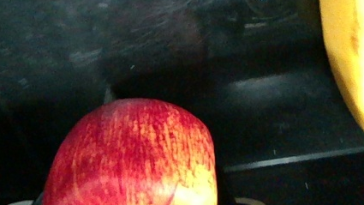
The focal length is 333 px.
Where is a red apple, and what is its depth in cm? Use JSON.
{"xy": [129, 157], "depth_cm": 11.7}
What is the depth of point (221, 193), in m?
0.127
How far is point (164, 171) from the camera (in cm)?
11.7
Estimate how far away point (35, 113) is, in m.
0.183
